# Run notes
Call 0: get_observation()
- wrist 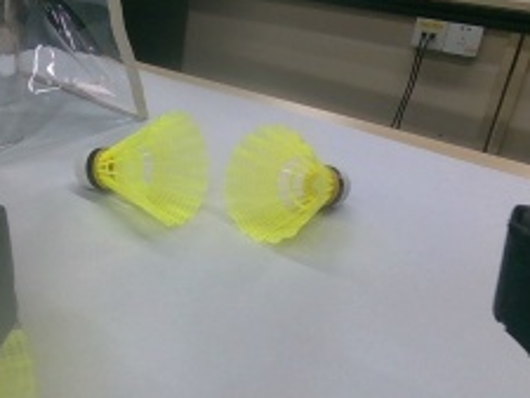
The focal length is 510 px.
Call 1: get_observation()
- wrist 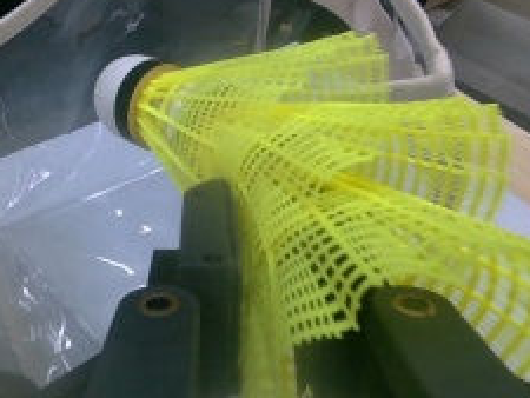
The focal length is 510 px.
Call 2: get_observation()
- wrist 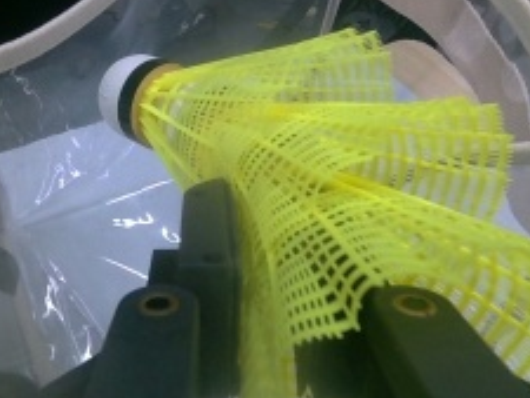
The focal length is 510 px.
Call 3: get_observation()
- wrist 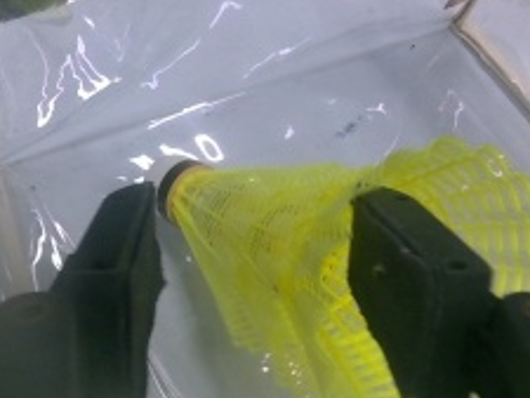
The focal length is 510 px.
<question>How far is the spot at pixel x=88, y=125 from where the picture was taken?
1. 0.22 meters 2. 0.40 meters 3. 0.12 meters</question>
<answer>1. 0.22 meters</answer>
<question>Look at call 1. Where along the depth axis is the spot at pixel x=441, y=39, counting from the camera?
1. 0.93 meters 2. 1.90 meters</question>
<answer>2. 1.90 meters</answer>
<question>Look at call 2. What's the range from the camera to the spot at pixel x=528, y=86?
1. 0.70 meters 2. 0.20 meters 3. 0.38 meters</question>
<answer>2. 0.20 meters</answer>
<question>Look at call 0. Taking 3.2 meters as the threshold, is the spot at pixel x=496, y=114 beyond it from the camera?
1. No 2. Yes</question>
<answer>1. No</answer>
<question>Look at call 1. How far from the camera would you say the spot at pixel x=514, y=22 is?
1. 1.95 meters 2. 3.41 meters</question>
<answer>1. 1.95 meters</answer>
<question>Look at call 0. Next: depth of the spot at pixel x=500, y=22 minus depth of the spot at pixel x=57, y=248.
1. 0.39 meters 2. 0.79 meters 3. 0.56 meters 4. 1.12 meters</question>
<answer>4. 1.12 meters</answer>
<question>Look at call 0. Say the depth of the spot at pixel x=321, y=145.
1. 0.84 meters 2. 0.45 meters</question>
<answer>2. 0.45 meters</answer>
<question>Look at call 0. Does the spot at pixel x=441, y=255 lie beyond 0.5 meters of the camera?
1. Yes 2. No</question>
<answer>2. No</answer>
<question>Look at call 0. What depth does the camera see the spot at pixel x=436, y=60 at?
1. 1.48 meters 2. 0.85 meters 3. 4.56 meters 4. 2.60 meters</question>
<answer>1. 1.48 meters</answer>
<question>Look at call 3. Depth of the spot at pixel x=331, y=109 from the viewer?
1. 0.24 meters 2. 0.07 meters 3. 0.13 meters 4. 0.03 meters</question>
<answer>1. 0.24 meters</answer>
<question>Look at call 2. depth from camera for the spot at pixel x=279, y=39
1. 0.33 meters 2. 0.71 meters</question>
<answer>1. 0.33 meters</answer>
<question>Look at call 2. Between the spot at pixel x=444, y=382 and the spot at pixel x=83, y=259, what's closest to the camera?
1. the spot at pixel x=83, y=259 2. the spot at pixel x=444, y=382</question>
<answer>2. the spot at pixel x=444, y=382</answer>
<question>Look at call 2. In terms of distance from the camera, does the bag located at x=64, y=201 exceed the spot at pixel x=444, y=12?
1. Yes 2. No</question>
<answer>1. Yes</answer>
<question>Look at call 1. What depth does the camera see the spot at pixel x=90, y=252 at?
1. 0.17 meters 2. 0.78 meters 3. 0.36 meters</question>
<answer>3. 0.36 meters</answer>
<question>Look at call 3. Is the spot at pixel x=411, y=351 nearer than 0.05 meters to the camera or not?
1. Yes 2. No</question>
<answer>2. No</answer>
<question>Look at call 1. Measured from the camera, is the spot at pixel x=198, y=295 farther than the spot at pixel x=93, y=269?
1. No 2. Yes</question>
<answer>1. No</answer>
